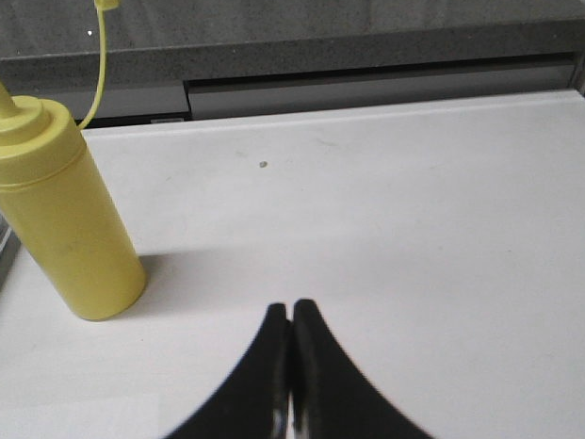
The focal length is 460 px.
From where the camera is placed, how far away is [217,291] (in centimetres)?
38.4

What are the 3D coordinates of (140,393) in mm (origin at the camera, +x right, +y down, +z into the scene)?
(-106, 121, 328)

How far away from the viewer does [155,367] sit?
340mm

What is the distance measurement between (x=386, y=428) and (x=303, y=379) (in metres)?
0.021

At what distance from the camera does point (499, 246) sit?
1.326 ft

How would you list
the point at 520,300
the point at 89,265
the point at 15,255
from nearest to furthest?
1. the point at 89,265
2. the point at 520,300
3. the point at 15,255

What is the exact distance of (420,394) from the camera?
319 mm

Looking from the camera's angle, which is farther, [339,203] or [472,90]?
[472,90]

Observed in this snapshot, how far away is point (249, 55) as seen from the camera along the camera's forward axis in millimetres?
493

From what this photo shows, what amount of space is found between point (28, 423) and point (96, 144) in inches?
12.19

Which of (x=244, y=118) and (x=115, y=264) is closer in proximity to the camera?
(x=115, y=264)

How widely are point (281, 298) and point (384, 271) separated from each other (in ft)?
0.295

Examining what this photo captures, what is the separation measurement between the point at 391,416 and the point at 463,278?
33.9 cm

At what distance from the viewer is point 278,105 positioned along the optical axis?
0.558 meters

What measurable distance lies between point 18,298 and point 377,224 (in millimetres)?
312

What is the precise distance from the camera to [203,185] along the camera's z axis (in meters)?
0.475

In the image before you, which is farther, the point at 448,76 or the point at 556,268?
the point at 448,76

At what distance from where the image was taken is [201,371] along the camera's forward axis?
0.337 m

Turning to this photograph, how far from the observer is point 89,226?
30.4 cm

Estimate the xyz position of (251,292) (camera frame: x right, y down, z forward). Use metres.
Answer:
(-0.033, 0.060, 0.382)

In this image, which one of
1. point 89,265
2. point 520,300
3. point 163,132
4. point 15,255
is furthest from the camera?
point 163,132

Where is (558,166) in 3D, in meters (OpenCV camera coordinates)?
(0.267, -0.054, 0.471)

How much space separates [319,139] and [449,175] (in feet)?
0.474
